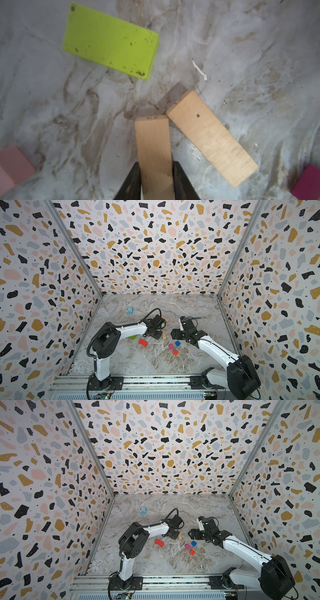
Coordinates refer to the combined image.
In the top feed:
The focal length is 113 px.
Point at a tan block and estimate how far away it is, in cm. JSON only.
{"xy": [154, 141], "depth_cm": 8.3}
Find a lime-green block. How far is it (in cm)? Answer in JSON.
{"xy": [109, 41], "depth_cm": 7.5}
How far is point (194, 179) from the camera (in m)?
0.10
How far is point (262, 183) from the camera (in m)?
0.10
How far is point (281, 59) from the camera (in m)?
0.09
